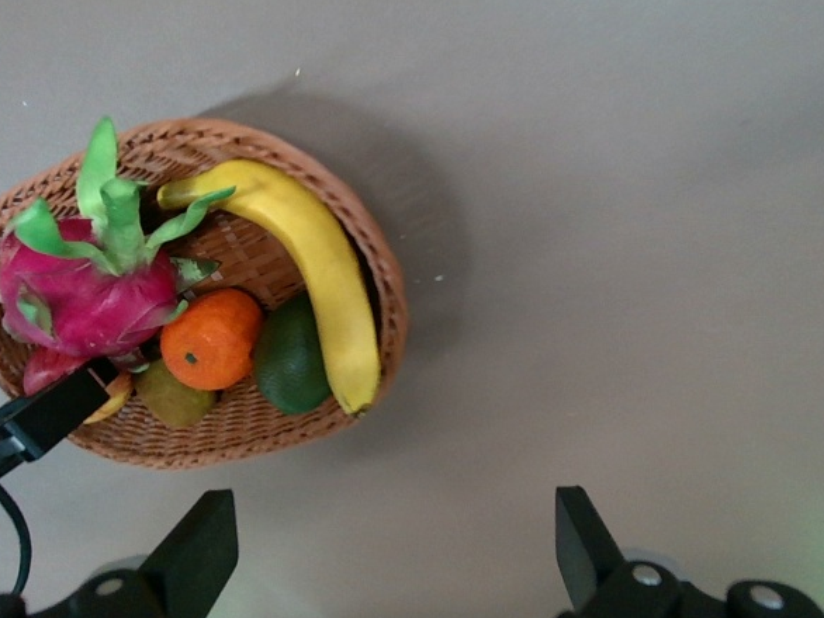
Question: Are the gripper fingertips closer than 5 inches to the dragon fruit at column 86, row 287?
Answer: Nope

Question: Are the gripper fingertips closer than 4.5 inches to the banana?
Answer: Nope

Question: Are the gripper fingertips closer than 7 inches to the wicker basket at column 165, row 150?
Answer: Nope

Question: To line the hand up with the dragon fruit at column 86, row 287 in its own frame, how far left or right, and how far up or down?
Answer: 7.9 inches to the left; 1.9 inches up

